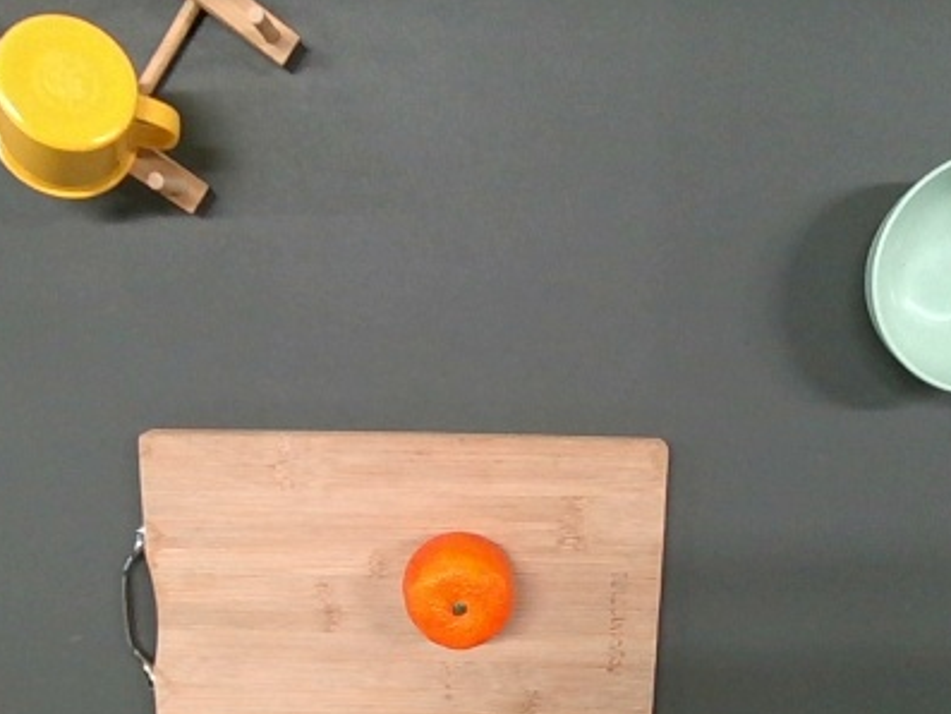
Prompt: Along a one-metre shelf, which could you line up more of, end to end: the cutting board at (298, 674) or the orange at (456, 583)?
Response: the orange

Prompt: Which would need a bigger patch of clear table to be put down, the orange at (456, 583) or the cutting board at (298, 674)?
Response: the cutting board

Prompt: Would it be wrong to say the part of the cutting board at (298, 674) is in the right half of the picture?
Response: yes

